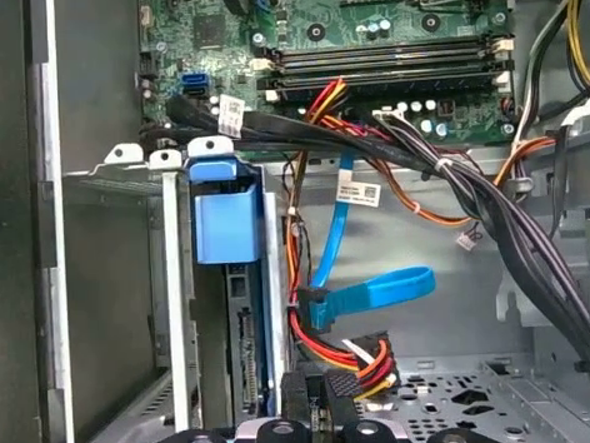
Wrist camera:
What's the depth to the surface at x=90, y=192? Measure in inches. Roughly is fine.
=> The estimated depth of the surface at x=90, y=192 from the camera is 10 inches.
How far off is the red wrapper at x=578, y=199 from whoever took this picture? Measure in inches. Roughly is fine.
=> I don't see any red wrapper in this image.
Could you work out the distance between the surface at x=219, y=401 and the surface at x=308, y=228? Measure in inches. Roughly is fine.
=> In the real scene, the surface at x=219, y=401 and the surface at x=308, y=228 are separated by 7 inches, point to point.
